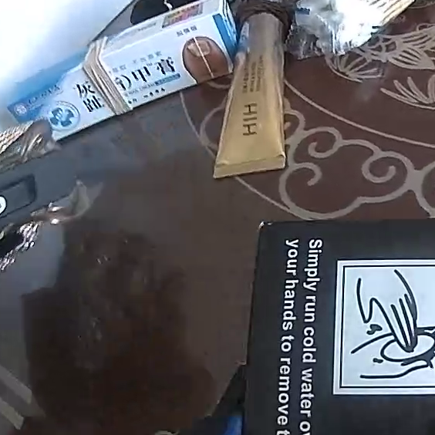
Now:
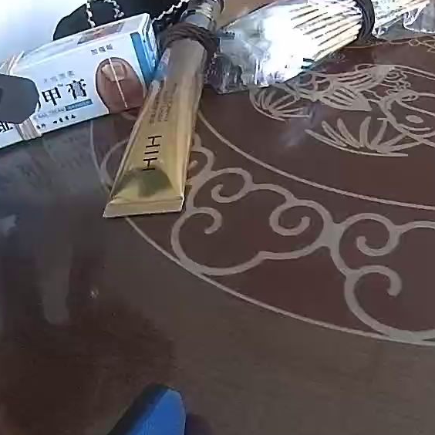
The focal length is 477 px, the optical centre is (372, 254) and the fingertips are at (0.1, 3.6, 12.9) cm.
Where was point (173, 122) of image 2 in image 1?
[265, 90]
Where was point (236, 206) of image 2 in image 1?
[331, 160]
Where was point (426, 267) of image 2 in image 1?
out of view
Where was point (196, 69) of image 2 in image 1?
[275, 40]
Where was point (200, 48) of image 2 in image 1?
[275, 21]
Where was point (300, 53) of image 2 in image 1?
[369, 22]
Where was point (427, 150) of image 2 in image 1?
out of view
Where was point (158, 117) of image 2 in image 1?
[250, 87]
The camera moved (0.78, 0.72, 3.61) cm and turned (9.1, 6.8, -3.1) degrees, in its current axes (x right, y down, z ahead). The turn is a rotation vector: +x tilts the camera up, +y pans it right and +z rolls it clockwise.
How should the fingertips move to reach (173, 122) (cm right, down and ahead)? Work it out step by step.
Same point in image 1: (265, 90)
Lens distortion: too large to triangulate
Estimated depth: about 17.1 cm
Right of the camera: about -7.8 cm
Down from the camera: about -5.2 cm
From the fingertips = (right, down, depth) - fingertips = (-7.8, -5.2, 17.1) - (0.1, 3.6, 12.9) = (-7.9, -8.8, 4.2) cm
Between the fingers? no
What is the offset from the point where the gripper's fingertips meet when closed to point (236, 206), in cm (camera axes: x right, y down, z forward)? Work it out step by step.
Same point in image 1: (331, 160)
Lens distortion: too large to triangulate
Estimated depth: about 15.9 cm
Right of the camera: about -4.7 cm
Down from the camera: about -1.7 cm
From the fingertips = (right, down, depth) - fingertips = (-4.7, -1.7, 15.9) - (0.1, 3.6, 12.9) = (-4.8, -5.3, 3.0) cm
Between the fingers? no
